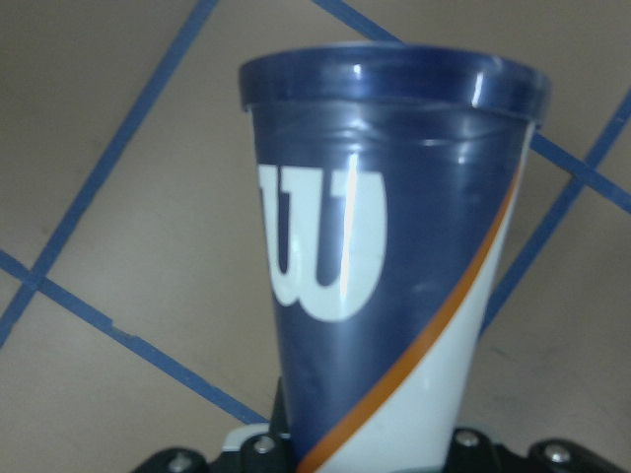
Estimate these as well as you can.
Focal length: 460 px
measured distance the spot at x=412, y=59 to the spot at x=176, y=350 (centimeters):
24.6
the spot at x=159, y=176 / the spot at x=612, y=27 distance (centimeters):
28.4
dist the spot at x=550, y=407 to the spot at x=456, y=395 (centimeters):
21.6
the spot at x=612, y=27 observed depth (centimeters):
26.8
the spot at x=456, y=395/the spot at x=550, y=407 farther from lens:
spot at x=550, y=407
